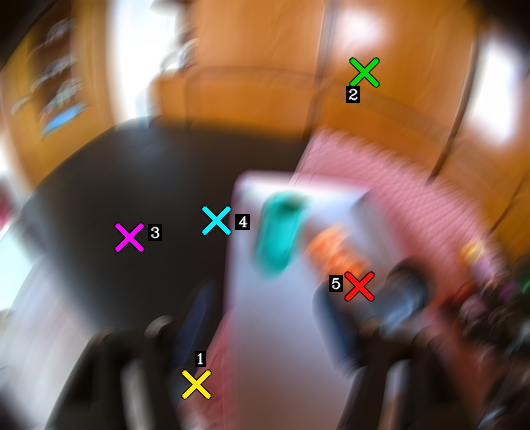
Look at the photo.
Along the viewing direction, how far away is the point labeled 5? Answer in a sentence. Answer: The camera is separated from the point labeled 5 by 7.6 in.
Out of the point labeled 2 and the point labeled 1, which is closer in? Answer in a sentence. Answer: Comparing how far the point labeled 2 and the point labeled 1 are from the camera, the nearer is the point labeled 1.
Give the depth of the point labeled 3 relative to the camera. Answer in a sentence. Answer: The estimated depth of the point labeled 3 from the camera is 9.6 in.
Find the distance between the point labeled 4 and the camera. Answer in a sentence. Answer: The estimated depth of the point labeled 4 from the camera is 10.7 in.
